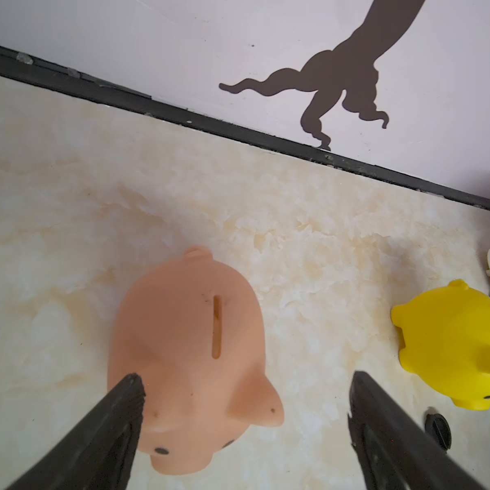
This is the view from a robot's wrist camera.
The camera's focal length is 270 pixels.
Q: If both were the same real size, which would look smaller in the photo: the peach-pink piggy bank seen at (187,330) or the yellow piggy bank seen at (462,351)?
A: the yellow piggy bank
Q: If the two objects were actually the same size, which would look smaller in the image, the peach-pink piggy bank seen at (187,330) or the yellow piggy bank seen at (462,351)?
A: the yellow piggy bank
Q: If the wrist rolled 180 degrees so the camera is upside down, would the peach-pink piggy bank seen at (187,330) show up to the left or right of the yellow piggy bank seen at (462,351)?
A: right
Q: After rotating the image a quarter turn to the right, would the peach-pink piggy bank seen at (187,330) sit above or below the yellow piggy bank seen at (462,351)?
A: above
